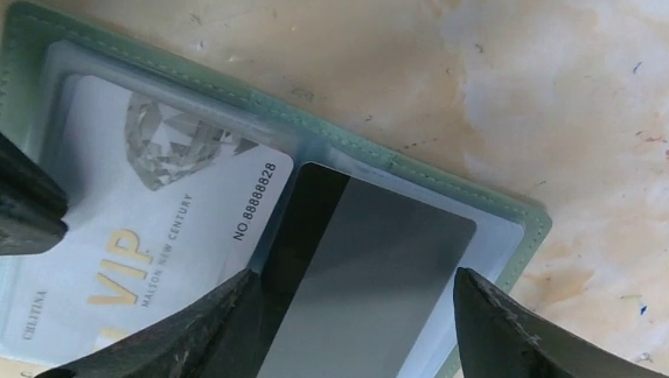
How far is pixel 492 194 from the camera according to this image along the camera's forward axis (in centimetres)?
15.6

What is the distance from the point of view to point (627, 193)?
0.159 metres

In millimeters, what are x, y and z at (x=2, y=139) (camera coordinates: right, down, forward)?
(-67, -10, 106)

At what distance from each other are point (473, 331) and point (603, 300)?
3.52 inches

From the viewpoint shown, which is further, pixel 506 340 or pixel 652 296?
pixel 652 296

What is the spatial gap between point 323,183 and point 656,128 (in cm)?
10.4

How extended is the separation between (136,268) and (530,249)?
0.124 m

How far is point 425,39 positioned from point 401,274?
0.071 metres

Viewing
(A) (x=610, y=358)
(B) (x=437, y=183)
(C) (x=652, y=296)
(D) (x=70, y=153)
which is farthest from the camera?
(C) (x=652, y=296)

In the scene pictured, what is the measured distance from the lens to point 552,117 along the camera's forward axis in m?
0.146

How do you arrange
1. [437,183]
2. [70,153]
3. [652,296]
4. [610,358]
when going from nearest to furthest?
[610,358], [70,153], [437,183], [652,296]

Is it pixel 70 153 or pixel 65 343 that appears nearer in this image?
pixel 70 153

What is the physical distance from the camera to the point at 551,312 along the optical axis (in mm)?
179

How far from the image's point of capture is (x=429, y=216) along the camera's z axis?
0.152 m

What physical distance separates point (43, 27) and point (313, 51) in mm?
65

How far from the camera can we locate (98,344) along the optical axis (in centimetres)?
15.7

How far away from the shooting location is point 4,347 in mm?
165

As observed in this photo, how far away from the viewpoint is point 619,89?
5.64 inches

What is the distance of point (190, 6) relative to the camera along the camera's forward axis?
0.426ft

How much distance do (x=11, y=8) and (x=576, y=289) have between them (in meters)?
0.190

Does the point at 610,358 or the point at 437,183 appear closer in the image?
the point at 610,358

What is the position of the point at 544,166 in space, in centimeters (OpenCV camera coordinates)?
(6.6, -0.7, 15.3)

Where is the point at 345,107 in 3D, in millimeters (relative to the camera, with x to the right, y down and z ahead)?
(3, -23, 143)
